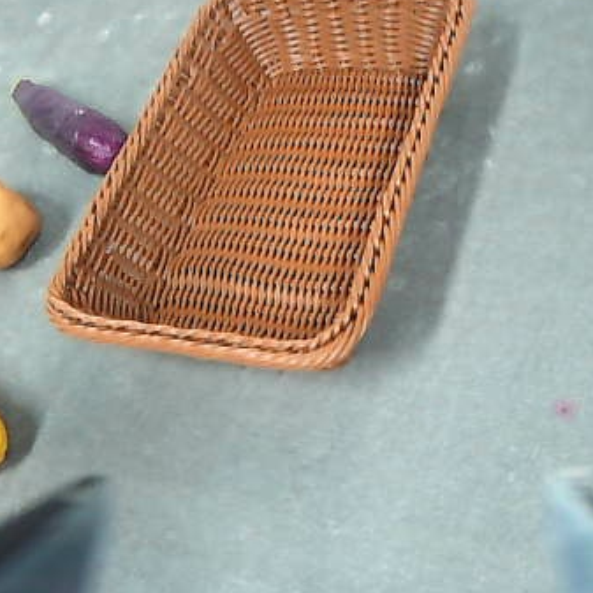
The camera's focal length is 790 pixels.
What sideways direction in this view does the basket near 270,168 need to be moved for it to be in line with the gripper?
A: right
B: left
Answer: A
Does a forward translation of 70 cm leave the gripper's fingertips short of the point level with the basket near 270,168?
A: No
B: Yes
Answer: A
